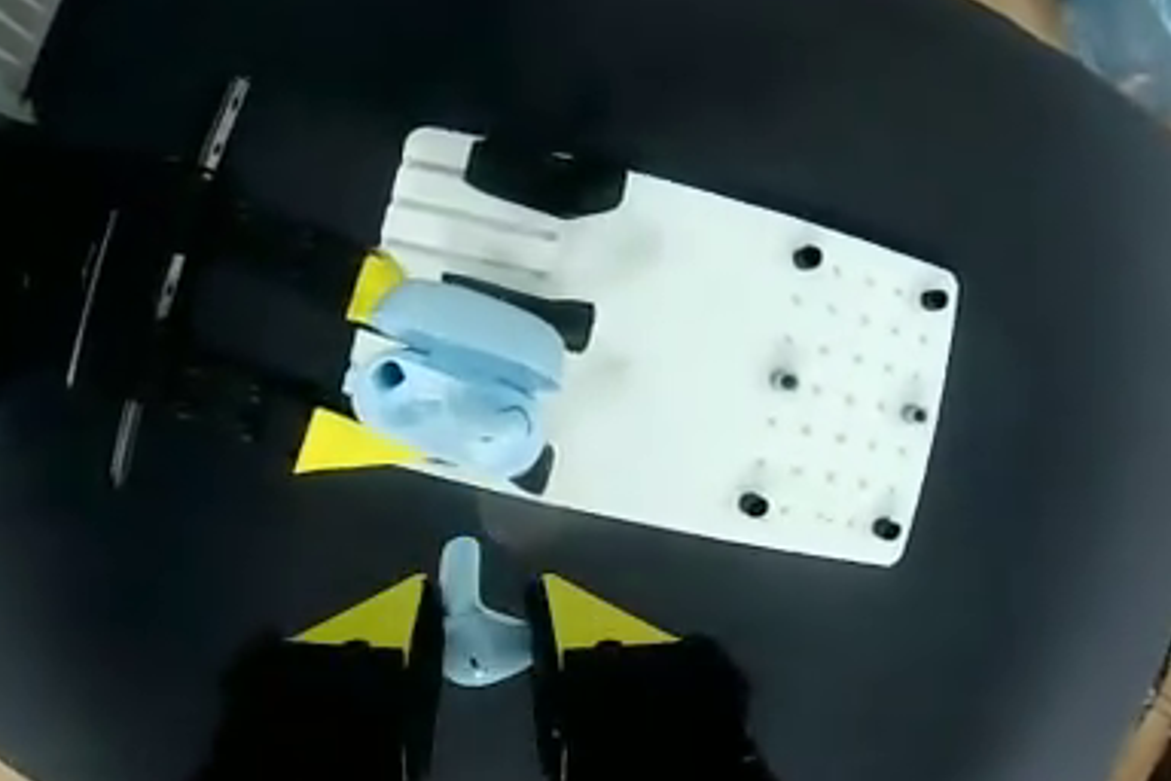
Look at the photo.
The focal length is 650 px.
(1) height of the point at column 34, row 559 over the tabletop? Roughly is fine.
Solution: Its height is 0 centimetres.
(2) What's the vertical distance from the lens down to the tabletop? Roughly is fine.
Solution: It's 30 centimetres up.
